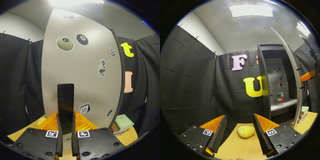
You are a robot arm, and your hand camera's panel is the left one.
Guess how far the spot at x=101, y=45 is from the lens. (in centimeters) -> Close to 23 centimeters.
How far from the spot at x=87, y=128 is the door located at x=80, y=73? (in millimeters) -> Around 141 millimeters, point to point.
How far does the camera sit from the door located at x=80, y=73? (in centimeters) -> It's roughly 18 centimeters from the lens.
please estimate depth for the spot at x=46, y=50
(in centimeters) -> Close to 13 centimeters.
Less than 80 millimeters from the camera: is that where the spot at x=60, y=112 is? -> Nope.
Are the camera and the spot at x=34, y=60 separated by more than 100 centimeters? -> Nope.
